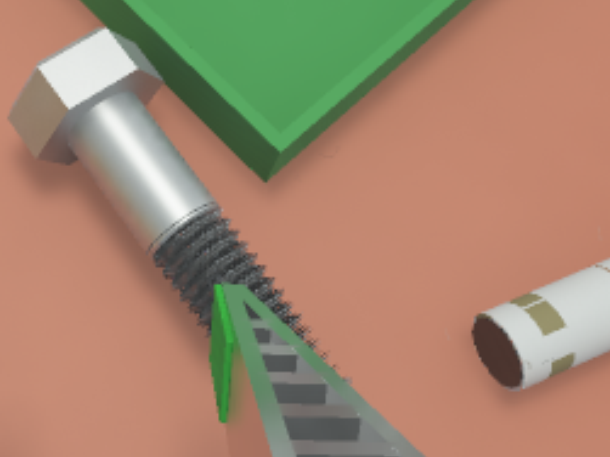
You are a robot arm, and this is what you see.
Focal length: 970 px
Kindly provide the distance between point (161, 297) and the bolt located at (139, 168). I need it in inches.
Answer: 1.3 in
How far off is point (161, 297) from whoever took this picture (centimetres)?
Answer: 22.4 cm
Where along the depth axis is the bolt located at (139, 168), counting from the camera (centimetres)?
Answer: 20.6 cm
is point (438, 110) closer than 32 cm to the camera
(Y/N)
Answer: Y
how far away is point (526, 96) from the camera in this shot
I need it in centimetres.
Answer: 26.3 cm
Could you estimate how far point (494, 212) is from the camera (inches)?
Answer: 9.8 in
